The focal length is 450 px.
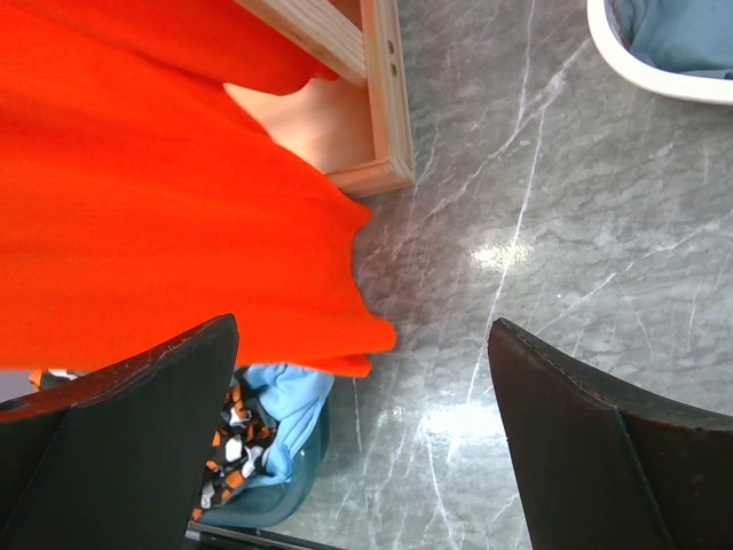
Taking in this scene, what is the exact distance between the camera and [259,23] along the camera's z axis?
1.103 ft

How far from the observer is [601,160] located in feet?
1.20

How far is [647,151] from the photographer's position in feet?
1.14

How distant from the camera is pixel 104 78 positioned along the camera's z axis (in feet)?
0.82

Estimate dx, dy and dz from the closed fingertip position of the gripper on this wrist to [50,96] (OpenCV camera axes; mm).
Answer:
(-159, -107, 75)

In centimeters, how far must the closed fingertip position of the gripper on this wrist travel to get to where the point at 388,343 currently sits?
25.9

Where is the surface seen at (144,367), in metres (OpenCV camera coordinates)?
(-0.051, 0.021, 0.098)

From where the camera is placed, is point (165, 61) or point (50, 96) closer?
point (50, 96)

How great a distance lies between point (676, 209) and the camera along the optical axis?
33.8cm

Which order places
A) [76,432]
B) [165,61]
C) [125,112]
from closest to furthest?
[76,432]
[125,112]
[165,61]

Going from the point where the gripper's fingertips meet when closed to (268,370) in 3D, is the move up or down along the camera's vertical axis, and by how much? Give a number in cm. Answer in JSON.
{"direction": "down", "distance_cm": 7.0}

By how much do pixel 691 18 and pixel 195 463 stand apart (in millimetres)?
378

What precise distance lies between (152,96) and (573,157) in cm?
31.8

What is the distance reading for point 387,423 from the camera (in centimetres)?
45.7

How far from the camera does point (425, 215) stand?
0.44 meters

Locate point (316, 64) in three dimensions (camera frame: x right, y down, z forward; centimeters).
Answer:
(-5.3, -18.8, 40.5)

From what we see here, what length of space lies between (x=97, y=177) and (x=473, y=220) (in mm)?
298

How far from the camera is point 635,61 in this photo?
277 mm

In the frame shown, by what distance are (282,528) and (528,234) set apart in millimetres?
434

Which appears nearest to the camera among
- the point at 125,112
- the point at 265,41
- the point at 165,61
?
the point at 125,112

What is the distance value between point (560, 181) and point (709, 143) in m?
0.10

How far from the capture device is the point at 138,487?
0.09 meters

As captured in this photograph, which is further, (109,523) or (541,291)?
(541,291)

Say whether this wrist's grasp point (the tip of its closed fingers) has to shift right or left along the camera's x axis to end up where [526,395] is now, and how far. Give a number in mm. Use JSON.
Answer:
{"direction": "right", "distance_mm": 43}

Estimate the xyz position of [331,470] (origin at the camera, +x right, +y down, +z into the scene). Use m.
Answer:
(-0.048, 0.216, 0.490)

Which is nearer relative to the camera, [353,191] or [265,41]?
[265,41]

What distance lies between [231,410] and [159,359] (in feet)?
1.24
